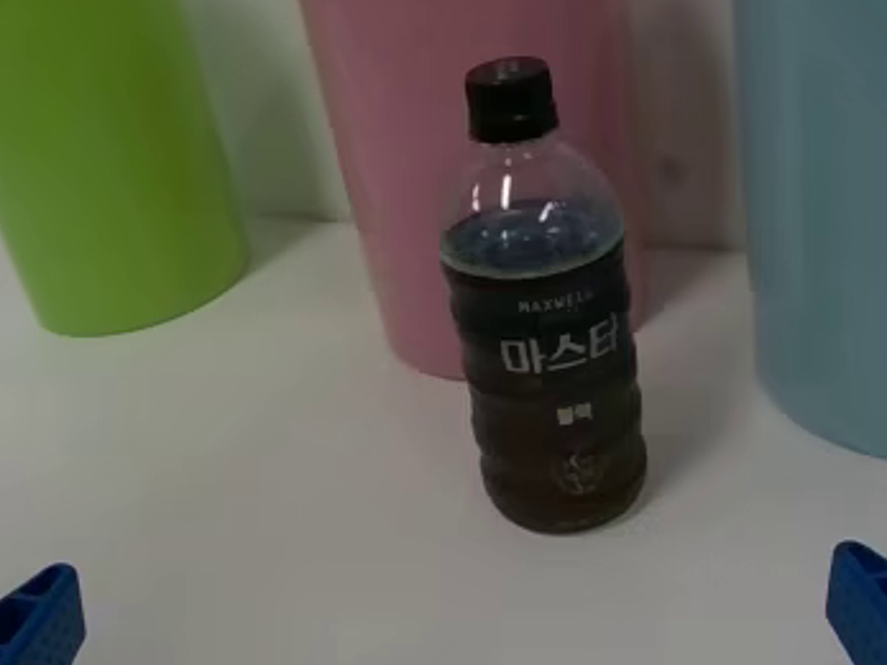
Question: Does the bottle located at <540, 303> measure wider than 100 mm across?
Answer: no

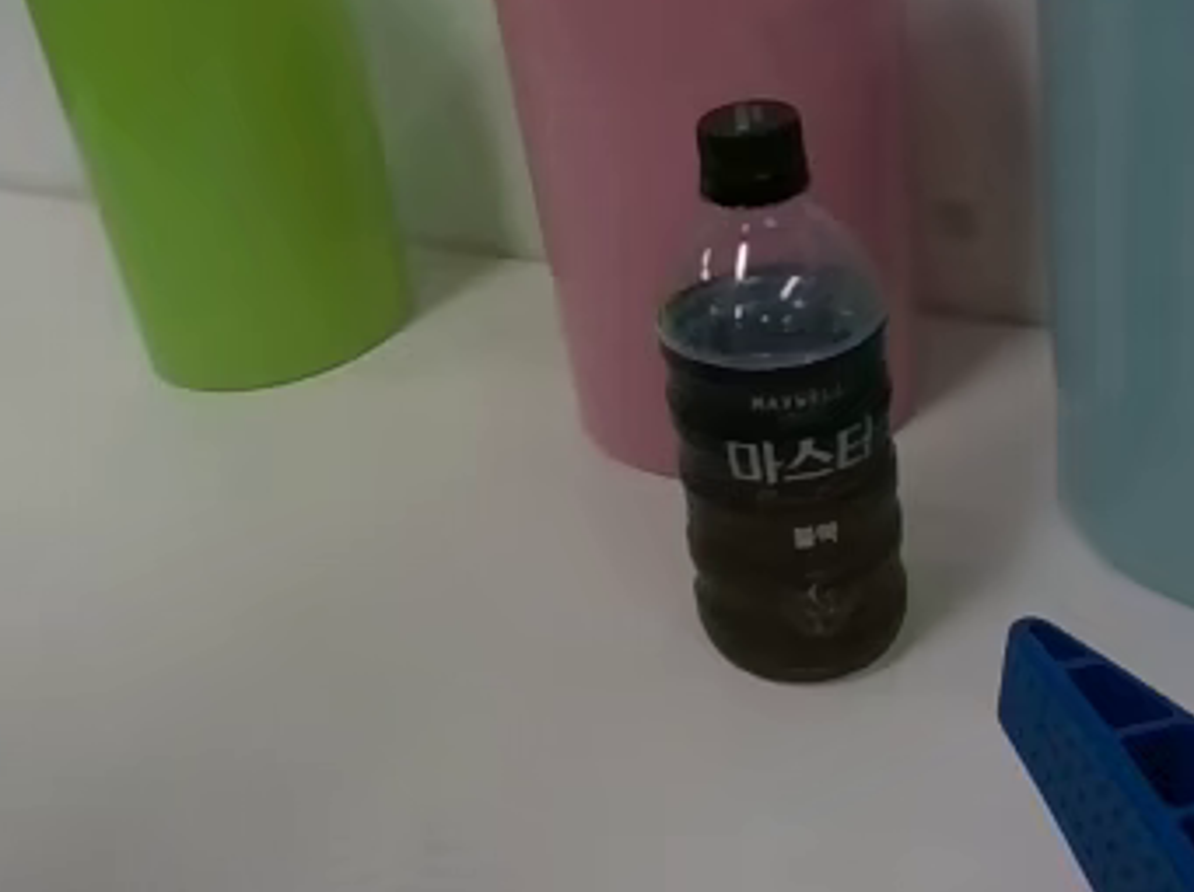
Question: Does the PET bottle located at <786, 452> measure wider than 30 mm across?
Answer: yes

